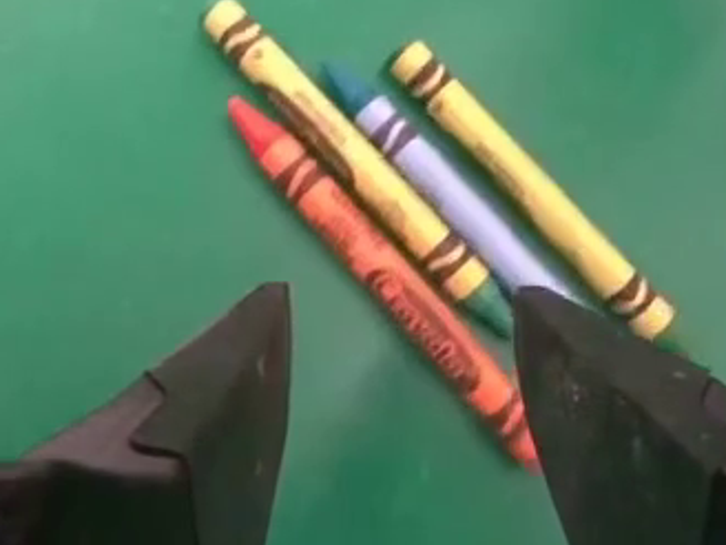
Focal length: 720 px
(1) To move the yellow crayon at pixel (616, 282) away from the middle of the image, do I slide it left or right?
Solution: right
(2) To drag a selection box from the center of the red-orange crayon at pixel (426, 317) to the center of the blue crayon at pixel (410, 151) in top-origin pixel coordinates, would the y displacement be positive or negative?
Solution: negative
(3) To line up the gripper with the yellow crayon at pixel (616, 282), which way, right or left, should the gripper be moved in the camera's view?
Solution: right
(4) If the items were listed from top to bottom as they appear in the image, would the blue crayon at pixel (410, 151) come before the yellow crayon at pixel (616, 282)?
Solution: yes
